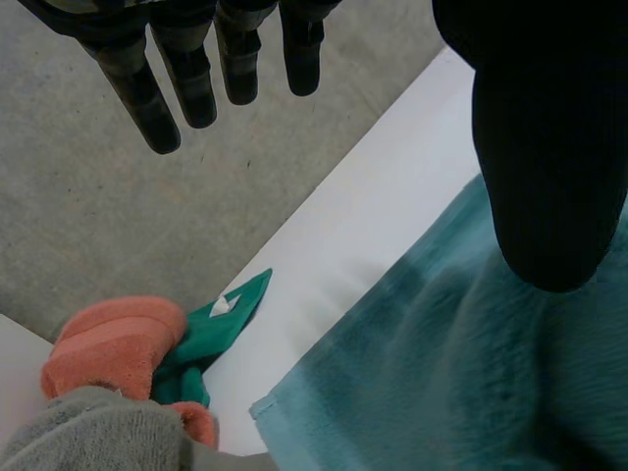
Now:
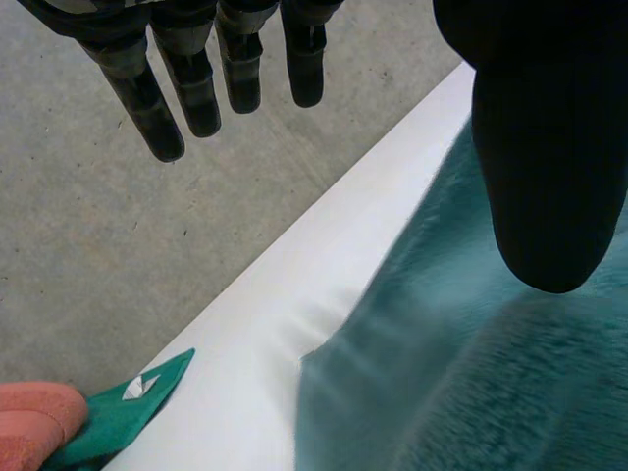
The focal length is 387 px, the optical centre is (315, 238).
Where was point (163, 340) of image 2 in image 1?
[236, 267]
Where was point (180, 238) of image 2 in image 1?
[244, 170]
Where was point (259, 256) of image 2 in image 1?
[319, 185]
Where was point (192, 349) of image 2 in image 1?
[270, 269]
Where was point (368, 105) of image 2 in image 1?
[420, 22]
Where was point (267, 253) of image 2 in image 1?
[328, 180]
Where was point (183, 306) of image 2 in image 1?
[251, 235]
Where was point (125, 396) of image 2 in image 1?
[212, 314]
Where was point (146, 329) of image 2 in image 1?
[220, 258]
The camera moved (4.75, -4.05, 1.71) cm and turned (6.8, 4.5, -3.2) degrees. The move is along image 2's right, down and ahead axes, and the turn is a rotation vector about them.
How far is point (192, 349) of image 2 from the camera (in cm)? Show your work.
In image 1: (270, 269)
Lens distortion: small
Corrected for the turn = (270, 269) rotated by (-6.8, -4.5, 3.2) degrees = (235, 313)
Parallax in x = 235 - 192 = 43 px
Pixels from centre = 235 - 315 = -80 px
Depth = (focal length * move right - pixels from centre * move ahead) / parallax = (387 * 4.75 - (-80) * 1.71) / 43 = (1838.25 - (-136.8)) / 43 = 1975.05 / 43 = 45.9 cm
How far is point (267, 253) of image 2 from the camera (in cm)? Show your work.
In image 1: (328, 180)
Lens distortion: small
Corrected for the turn = (328, 180) rotated by (-6.8, -4.5, 3.2) degrees = (300, 226)
Parallax in x = 300 - 267 = 33 px
Pixels from centre = 300 - 315 = -15 px
Depth = (focal length * move right - pixels from centre * move ahead) / parallax = (387 * 4.75 - (-15) * 1.71) / 33 = (1838.25 - (-25.65)) / 33 = 1863.9 / 33 = 56.5 cm
